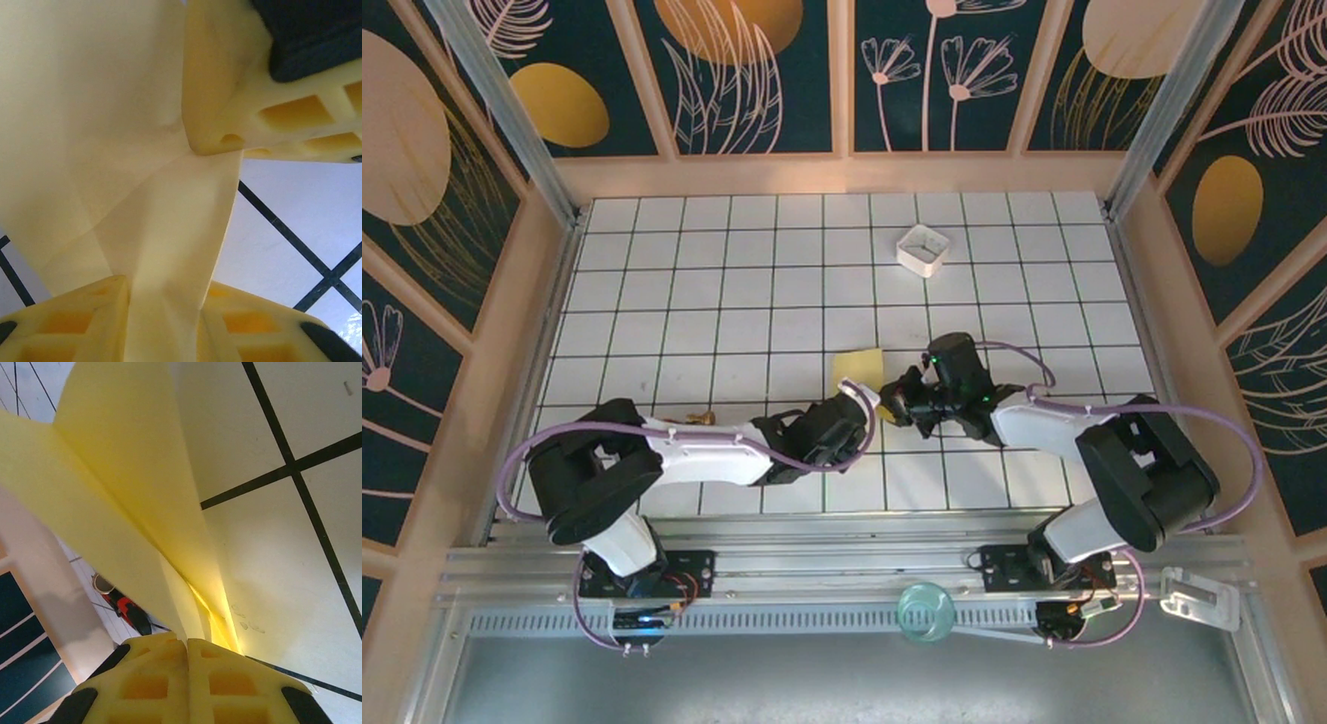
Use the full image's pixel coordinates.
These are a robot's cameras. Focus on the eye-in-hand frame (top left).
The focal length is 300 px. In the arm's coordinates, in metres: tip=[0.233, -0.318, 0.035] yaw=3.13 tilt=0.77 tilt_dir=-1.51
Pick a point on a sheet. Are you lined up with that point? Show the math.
Sheet: pixel (63, 114)
Spot straight below the gripper: (160, 288)
Gap right in the image ≈ -0.045 m
Gap up in the image ≈ 0.078 m
Image right, in the arm's axes = (cos(yaw), sin(yaw)) = (cos(3.13), sin(3.13)) = (-1.000, 0.012)
Image up, in the arm's axes = (-sin(yaw), cos(yaw)) = (-0.012, -1.000)
Move = gap right × image right + gap up × image up = -0.045 × (-1.000, 0.012) + 0.078 × (-0.012, -1.000) = (0.044, -0.079) m
Target = tip + move = (0.233, -0.318) + (0.044, -0.079) = (0.277, -0.397) m
Distance to move = √(0.044² + (-0.079)²) = 0.090 m
Lined up (within 0.02 m)? 0.090 ≥ 0.02, so no
